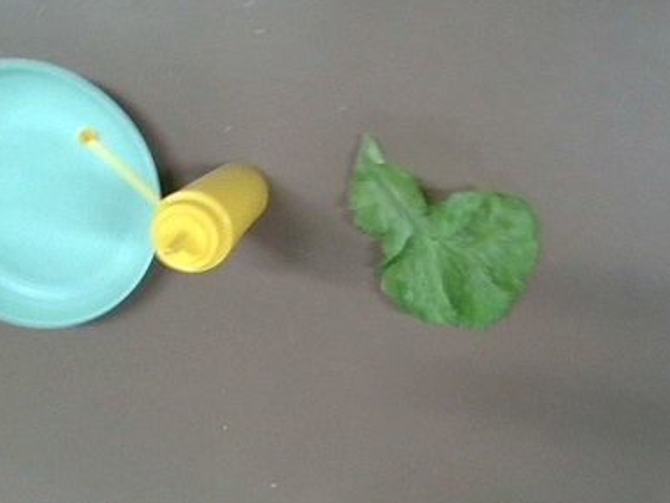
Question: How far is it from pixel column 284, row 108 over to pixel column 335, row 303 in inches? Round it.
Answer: 6

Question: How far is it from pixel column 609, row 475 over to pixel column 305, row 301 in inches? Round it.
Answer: 12

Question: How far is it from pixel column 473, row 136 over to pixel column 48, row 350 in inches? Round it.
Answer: 15

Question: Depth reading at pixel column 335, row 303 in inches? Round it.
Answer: 21

